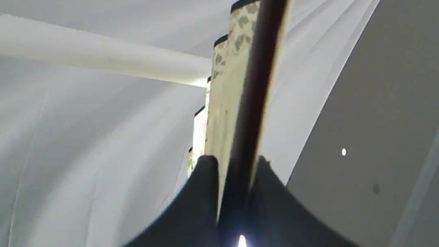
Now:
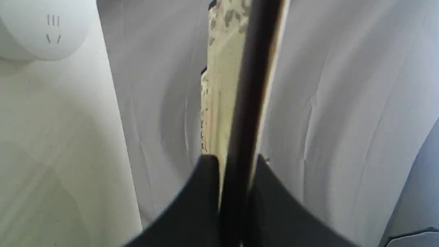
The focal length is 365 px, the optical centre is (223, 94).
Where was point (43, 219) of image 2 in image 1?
out of view
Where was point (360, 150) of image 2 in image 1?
hidden
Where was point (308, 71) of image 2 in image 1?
[164, 155]
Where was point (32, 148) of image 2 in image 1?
out of view
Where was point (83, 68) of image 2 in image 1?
out of view
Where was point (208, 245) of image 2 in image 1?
on the gripper
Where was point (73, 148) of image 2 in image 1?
out of view
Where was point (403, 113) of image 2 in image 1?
hidden
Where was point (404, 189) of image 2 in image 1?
out of view
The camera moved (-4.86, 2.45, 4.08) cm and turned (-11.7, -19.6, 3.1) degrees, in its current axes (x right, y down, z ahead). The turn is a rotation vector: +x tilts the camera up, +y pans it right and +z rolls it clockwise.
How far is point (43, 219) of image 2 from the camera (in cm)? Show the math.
In image 1: out of view, so can't triangulate
Depth by eye ≈ 32.4 cm
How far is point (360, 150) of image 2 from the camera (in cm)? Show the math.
In image 1: hidden, so can't triangulate
Depth by eye ≈ 147.8 cm
